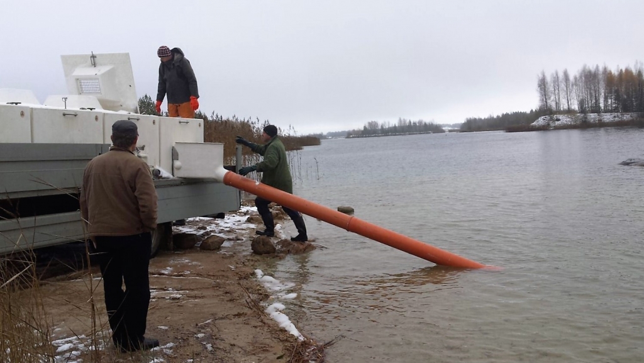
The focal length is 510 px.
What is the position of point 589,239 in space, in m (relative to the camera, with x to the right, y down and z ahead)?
(4.96, 1.07, 9.39)

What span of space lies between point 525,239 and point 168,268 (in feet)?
21.3

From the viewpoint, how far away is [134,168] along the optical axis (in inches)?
147

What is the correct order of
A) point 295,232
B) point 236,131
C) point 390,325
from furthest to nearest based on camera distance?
point 236,131 > point 295,232 > point 390,325

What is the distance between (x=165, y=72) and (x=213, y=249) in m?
3.27

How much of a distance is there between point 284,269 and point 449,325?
3.09 metres

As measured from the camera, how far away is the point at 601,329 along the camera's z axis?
5215 millimetres

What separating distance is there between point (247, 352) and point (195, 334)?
0.53m

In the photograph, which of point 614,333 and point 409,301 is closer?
point 614,333

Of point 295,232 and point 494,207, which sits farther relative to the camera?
point 494,207

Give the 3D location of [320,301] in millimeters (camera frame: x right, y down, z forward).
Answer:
(-19, 1472, 6238)

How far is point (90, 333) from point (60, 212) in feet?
10.1

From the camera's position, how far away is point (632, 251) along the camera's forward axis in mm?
8336

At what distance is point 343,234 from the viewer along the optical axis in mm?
10633

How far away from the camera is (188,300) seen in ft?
18.1

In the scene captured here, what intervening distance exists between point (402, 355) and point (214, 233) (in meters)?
6.24

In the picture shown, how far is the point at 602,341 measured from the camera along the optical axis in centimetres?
495

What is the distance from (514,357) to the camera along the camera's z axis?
4.58 m

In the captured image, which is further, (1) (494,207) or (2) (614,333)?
(1) (494,207)

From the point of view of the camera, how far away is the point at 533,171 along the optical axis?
23.3m

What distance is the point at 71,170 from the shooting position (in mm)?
6016

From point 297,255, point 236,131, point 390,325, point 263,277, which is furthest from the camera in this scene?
point 236,131

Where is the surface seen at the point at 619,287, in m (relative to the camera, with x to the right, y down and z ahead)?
(3.85, 1.37, 6.54)
